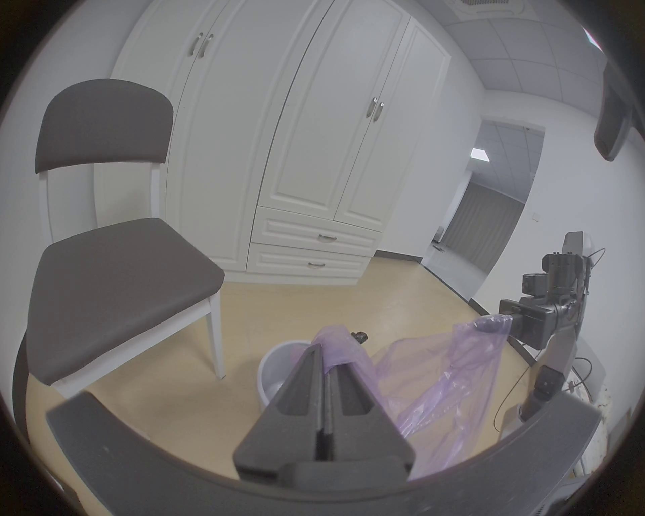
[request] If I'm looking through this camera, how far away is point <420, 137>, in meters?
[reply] 0.813 meters.
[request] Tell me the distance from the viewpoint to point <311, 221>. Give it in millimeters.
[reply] 869 millimeters.
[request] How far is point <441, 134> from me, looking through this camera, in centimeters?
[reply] 143.2 centimeters.
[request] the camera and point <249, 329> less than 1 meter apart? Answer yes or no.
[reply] Yes.
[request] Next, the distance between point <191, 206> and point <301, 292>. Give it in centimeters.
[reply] 72.9 centimeters.
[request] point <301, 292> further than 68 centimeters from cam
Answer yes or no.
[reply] Yes.
